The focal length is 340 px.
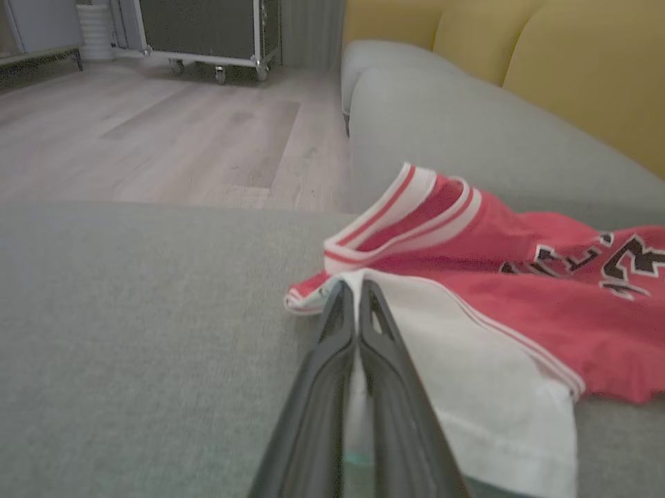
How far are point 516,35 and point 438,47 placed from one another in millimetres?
991

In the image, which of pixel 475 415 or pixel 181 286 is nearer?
pixel 475 415

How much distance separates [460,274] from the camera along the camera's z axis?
206 mm

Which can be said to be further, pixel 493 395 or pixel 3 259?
pixel 3 259

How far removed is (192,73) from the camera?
2.460 meters

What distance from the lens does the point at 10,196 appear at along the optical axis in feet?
3.148

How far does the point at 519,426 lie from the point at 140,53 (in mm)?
3614

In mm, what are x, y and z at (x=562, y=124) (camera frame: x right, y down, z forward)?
(565, -307, 797)

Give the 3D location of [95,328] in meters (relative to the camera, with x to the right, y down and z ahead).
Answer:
(-0.123, 0.042, 0.180)

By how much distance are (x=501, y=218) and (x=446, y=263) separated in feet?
0.154

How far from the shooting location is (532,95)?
1.133 meters

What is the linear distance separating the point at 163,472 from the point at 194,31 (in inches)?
99.02

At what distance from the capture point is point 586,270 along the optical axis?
0.769ft

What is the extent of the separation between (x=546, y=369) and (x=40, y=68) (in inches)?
121.49

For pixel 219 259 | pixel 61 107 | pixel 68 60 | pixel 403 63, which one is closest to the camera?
pixel 219 259

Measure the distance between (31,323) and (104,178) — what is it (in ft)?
3.630

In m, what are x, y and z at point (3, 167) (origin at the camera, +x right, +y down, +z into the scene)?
(-1.051, -0.260, 1.106)

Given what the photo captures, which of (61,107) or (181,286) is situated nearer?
(181,286)

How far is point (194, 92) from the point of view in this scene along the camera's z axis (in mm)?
2038

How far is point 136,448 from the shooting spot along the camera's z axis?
0.130m

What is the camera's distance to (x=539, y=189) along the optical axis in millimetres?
490

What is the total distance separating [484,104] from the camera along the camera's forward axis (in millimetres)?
820

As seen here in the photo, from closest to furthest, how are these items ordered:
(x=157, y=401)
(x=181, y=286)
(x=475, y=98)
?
(x=157, y=401) < (x=181, y=286) < (x=475, y=98)
